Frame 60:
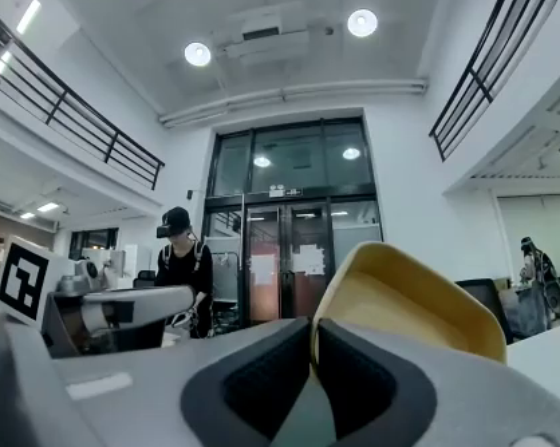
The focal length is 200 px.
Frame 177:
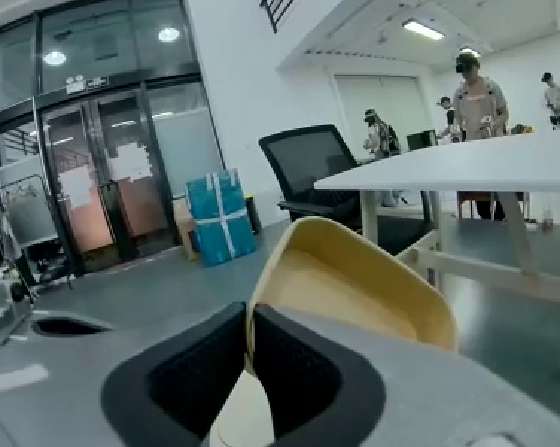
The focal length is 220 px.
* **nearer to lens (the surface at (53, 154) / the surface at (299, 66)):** the surface at (53, 154)
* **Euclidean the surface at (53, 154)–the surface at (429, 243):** 13.0ft
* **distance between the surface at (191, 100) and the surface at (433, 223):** 10.9ft
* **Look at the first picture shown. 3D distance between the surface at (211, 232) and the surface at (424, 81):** 17.6ft
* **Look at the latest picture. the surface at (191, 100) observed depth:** 9.5ft
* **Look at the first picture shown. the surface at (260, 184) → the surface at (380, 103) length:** 9.9ft
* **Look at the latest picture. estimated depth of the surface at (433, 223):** 2.9ft
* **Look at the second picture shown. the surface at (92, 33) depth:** 6.5ft
